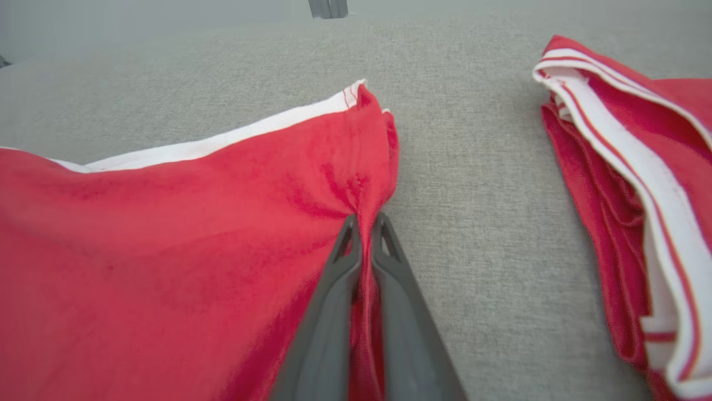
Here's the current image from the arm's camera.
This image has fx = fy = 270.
| camera range to point (x=587, y=289) | 11.1cm |
| camera range to point (x=230, y=122) | 18.8cm |
| camera range to point (x=642, y=72) | 17.7cm |
